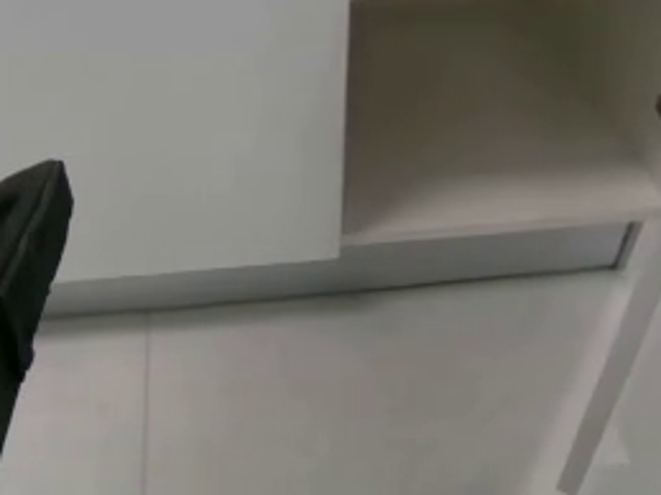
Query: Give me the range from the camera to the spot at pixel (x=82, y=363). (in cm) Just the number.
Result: 85.5
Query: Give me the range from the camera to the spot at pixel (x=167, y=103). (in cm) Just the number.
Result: 70.6
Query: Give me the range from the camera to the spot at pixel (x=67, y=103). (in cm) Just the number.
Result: 69.4
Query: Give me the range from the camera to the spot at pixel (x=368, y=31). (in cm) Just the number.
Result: 103.4
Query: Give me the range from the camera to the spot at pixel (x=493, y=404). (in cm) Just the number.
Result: 84.1
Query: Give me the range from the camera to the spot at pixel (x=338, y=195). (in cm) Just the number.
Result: 79.5
